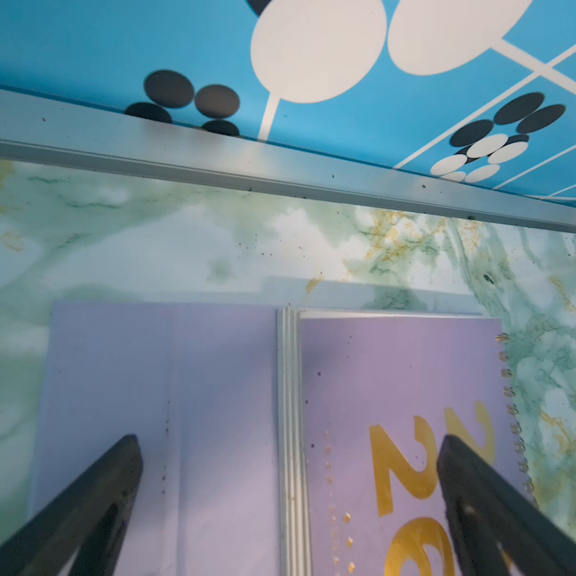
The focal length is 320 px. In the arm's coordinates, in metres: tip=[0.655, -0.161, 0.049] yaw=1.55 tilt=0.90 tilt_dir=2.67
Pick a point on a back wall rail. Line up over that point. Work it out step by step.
Back wall rail: pixel (205, 164)
Spot straight below the gripper: (246, 438)
Gap right in the image ≈ -0.019 m
Gap up in the image ≈ 0.114 m
Image right, in the arm's axes = (cos(yaw), sin(yaw)) = (cos(1.55), sin(1.55)) = (0.021, 1.000)
Image up, in the arm's axes = (-sin(yaw), cos(yaw)) = (-1.000, 0.021)
Move = gap right * image right + gap up * image up = -0.019 * (0.021, 1.000) + 0.114 * (-1.000, 0.021) = (-0.114, -0.017) m
Target = tip + move = (0.655, -0.161) + (-0.114, -0.017) = (0.541, -0.178) m
Length of the move = sqrt((-0.114)^2 + (-0.017)^2) = 0.115 m
Lined up to begin with (within 0.02 m)? 0.115 >= 0.02, so no
